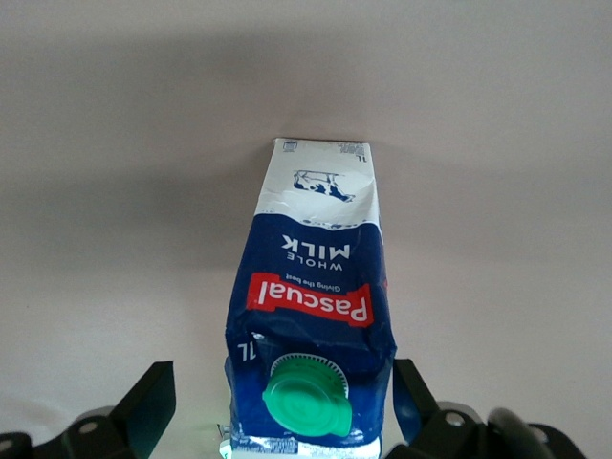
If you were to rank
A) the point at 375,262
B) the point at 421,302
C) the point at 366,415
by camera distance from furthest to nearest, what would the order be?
1. the point at 421,302
2. the point at 375,262
3. the point at 366,415

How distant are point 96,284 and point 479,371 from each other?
45.5 centimetres

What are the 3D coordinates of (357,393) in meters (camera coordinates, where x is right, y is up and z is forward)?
(0.019, -0.062, 0.141)

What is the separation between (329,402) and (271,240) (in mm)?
83

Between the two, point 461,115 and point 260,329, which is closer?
point 260,329

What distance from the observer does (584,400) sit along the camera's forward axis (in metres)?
0.481

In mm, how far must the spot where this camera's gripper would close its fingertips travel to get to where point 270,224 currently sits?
72

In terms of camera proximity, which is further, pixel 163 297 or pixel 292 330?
pixel 163 297

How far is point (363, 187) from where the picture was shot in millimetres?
235

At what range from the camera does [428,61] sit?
0.262 m

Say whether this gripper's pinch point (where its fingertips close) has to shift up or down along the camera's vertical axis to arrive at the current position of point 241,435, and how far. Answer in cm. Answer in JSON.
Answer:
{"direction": "down", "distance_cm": 2.7}

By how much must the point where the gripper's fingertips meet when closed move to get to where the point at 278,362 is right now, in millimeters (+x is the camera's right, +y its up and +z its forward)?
(0, 9, -23)

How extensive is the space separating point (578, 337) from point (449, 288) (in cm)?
17.5

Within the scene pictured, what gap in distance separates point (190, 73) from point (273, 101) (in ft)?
0.209

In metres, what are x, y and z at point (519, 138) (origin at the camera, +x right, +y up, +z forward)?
(0.168, 0.074, 0.291)

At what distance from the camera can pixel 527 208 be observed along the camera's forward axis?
0.325 m

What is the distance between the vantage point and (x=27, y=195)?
0.331 metres

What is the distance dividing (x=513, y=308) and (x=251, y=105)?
33.6 cm

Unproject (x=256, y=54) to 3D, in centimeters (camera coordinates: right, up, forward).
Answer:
(-3.7, 12.6, 26.3)

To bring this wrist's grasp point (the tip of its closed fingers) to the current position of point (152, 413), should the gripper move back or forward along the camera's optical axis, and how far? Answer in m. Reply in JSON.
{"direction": "back", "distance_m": 0.037}

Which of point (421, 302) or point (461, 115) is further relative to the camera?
point (421, 302)

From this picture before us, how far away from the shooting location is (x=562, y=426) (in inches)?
20.41

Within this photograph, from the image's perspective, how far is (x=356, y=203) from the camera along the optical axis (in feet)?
0.728

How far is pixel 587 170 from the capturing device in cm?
30.5

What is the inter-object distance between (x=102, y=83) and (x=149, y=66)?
40mm

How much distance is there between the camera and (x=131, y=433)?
114 millimetres

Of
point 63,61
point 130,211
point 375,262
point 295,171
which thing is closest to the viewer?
point 375,262
